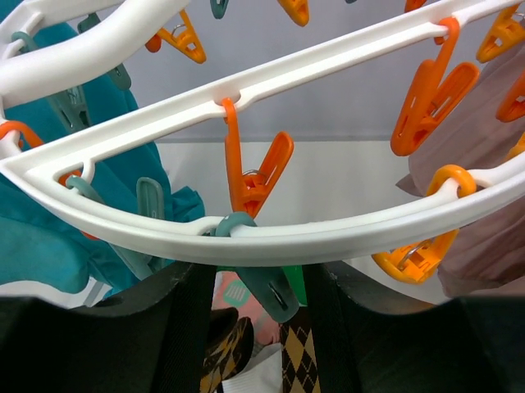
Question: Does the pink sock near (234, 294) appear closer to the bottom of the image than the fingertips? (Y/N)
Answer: Y

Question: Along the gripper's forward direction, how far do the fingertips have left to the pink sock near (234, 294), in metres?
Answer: 0.141

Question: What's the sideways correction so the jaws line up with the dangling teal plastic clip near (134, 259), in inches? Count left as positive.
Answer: +1.8

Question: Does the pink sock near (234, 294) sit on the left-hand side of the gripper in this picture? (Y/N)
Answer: Y

